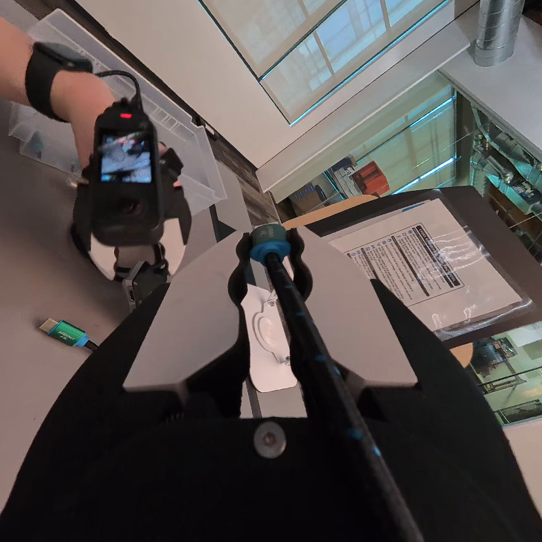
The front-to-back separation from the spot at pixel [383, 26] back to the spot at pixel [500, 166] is 2.6 ft.
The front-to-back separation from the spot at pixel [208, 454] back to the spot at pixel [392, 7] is 8.1 ft.
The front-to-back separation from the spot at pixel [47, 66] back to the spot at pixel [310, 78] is 8.8 ft.
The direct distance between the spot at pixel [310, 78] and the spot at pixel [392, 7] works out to 3.2 ft.
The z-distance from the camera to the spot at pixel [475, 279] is 1.4 ft.
